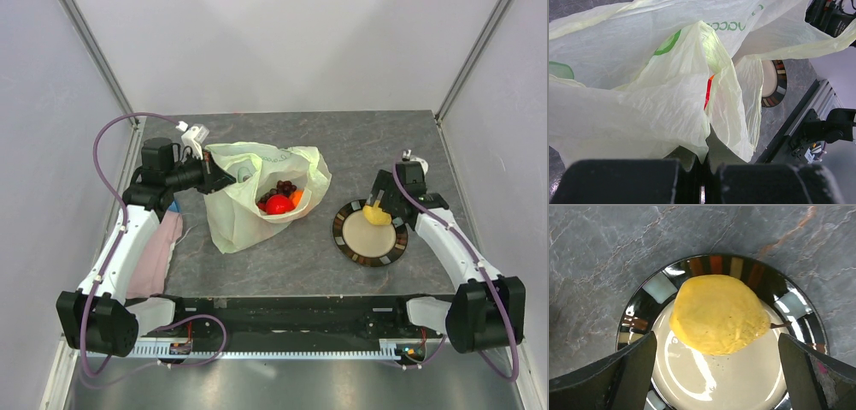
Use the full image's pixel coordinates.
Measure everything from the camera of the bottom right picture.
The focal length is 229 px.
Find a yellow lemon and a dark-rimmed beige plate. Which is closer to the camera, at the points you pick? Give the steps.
Yellow lemon: pixel (718, 315), depth ≈ 16.8 cm
Dark-rimmed beige plate: pixel (660, 286), depth ≈ 23.4 cm
Depths: 16.8 < 23.4
Closer: yellow lemon
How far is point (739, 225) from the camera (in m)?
0.235
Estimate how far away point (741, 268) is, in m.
0.218
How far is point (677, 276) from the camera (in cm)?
23.0
